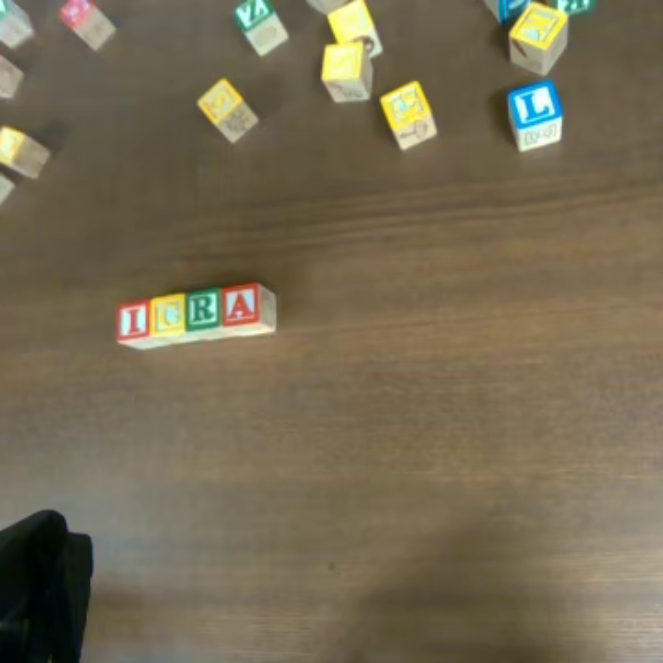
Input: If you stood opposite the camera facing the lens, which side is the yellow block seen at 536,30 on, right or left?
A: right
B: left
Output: B
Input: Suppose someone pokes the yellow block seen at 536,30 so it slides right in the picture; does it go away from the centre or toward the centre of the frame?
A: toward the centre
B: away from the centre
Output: B
